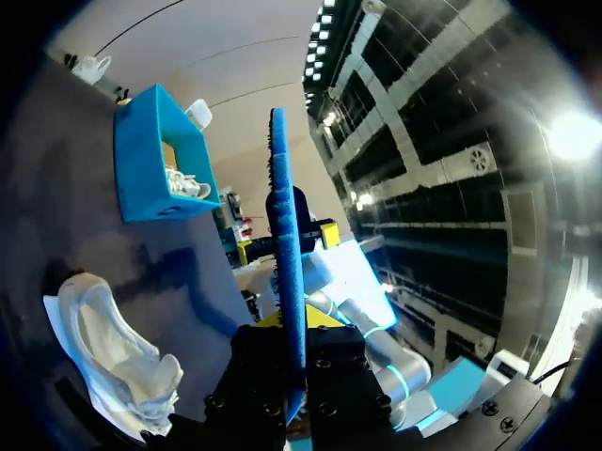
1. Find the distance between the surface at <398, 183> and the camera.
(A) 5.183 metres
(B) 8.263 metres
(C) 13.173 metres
(A)
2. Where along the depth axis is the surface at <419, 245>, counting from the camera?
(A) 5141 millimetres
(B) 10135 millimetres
(A)
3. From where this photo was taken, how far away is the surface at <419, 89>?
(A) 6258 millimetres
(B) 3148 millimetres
(B)
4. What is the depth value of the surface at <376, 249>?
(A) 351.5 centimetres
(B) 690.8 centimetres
(B)
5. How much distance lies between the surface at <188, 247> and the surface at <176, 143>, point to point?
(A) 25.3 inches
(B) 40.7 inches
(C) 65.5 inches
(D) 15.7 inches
(D)
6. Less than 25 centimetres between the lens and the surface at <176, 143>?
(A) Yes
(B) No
(B)
